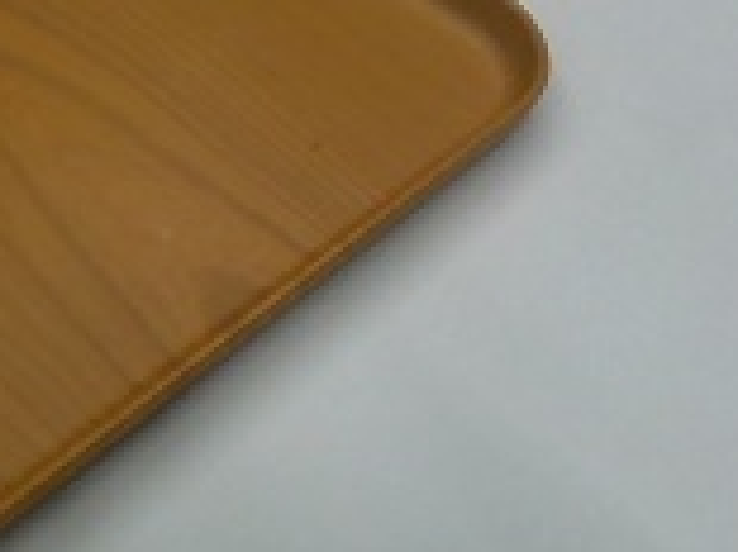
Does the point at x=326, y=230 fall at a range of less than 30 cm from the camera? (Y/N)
Y.
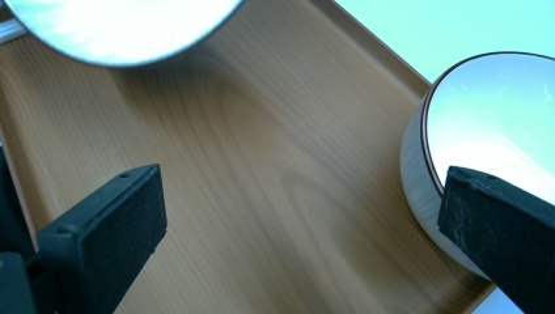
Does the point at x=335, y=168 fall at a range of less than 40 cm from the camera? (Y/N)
Y.
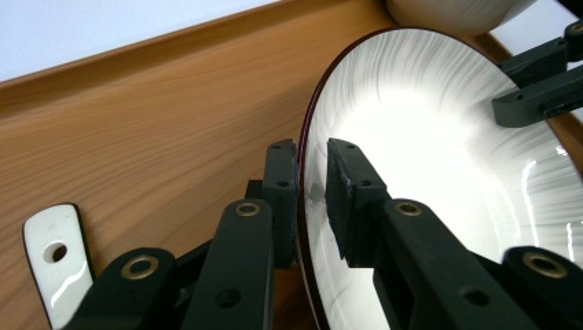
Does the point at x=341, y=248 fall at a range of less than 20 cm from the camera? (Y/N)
Y.
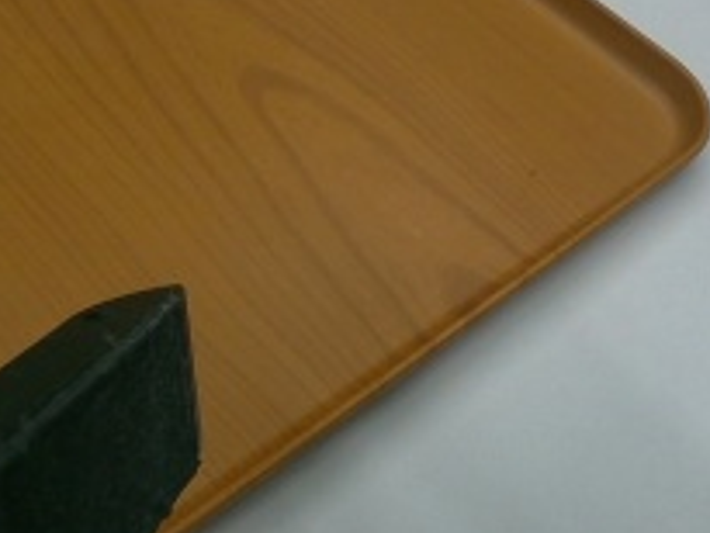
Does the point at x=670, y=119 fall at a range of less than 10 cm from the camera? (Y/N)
N.
